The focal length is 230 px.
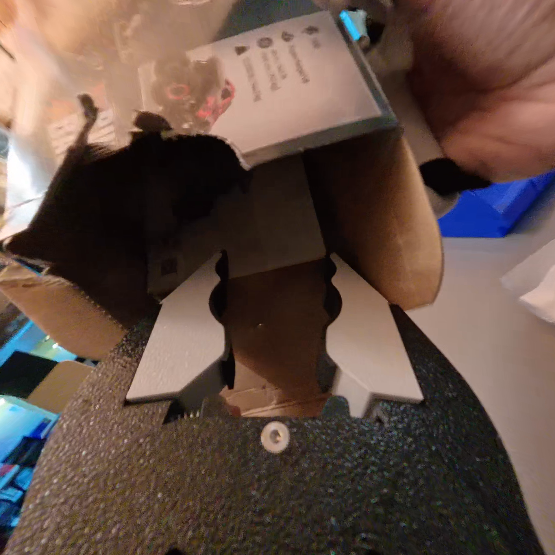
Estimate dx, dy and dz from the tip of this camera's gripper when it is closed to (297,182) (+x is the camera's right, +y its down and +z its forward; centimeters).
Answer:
(1.4, -5.3, 1.1)

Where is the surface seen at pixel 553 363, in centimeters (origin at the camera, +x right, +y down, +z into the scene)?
(24.5, 7.7, 20.7)

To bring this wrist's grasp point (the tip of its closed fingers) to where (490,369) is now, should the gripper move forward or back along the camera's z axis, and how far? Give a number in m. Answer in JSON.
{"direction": "forward", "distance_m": 0.084}

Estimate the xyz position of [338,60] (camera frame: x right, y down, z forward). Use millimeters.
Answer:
(21, -76, 82)

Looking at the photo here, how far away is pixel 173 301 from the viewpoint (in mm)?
94

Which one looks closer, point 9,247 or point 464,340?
point 9,247

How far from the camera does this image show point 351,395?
0.067m

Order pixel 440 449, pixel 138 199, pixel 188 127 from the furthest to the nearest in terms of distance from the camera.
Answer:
pixel 138 199 > pixel 188 127 > pixel 440 449

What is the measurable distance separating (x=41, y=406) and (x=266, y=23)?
7.391ft

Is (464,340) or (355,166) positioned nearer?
(355,166)

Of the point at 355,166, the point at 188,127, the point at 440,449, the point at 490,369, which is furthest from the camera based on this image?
the point at 490,369

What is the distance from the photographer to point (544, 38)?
0.249 ft

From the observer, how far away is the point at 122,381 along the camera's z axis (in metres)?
0.065

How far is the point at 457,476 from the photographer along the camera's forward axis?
4.8cm

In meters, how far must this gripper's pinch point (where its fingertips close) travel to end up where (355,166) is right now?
0.069

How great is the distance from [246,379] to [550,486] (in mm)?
235

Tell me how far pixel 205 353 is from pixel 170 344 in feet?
0.043

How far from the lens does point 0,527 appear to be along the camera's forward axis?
7.279 feet

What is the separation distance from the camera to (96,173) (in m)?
0.103

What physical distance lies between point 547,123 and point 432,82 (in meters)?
0.056

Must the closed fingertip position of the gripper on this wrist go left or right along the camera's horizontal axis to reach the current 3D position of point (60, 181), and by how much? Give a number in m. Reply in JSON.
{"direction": "left", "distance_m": 0.077}

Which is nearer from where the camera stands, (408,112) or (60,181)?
(60,181)

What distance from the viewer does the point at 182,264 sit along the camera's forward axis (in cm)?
16.0

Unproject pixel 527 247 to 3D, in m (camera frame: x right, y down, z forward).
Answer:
(0.310, -0.037, 0.288)

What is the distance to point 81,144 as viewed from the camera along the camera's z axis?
0.080m

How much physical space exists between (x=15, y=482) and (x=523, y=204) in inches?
244.77

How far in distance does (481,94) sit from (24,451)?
16.906 feet
